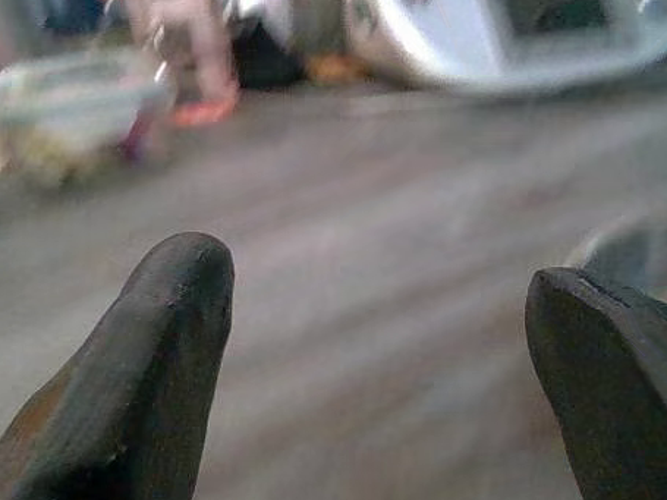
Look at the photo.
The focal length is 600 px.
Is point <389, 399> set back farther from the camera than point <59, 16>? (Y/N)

N

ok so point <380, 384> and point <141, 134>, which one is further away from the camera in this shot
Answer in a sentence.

Looking at point <380, 384> and point <141, 134>, the one further back is point <141, 134>.

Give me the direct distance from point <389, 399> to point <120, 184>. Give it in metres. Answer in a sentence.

The direct distance between point <389, 399> and point <120, 184> works out to 0.240 meters.

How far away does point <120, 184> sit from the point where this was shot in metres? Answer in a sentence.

From the lens, point <120, 184> is about 0.359 meters away.

